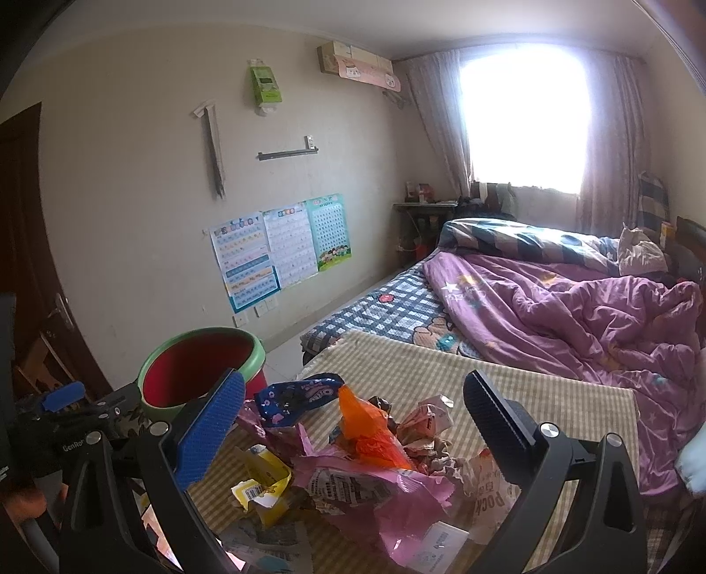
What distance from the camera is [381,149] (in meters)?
2.45

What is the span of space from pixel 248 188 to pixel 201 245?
1.544 ft

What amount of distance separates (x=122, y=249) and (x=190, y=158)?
24.99 inches

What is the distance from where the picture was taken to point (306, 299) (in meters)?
2.11

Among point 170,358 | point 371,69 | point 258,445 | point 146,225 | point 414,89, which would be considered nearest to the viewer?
point 258,445

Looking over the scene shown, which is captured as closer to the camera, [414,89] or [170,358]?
[170,358]

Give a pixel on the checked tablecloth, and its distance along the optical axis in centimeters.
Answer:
(552, 398), 28.2 centimeters

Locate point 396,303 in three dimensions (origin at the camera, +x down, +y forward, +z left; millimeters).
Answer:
(23, 1284, -200)

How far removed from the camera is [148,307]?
47.48 inches

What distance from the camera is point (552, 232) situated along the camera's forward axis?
1437mm

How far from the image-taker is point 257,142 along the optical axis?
150.3 cm

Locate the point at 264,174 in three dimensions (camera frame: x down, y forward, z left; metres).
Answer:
(-0.826, 1.610, 0.595)

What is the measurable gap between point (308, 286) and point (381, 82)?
6.543 ft

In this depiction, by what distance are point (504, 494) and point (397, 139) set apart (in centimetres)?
313.8

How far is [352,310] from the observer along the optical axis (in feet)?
4.12

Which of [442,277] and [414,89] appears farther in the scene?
[414,89]

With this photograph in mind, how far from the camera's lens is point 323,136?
189.2 centimetres

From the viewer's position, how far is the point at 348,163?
7.079 feet
